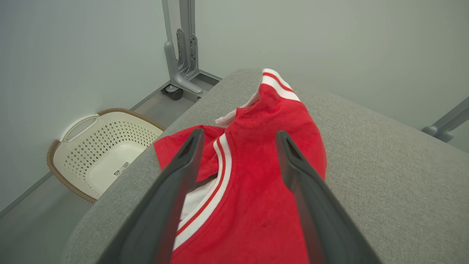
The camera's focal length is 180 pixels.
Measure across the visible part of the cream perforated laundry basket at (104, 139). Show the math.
Actual span ~ 24.2 cm
Endpoints: (62, 183), (132, 111)
Span in the image = sqrt((132 - 62)**2 + (183 - 111)**2) = 100 px
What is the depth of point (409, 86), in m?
0.512
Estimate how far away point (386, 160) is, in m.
0.251
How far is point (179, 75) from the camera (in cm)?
72.5
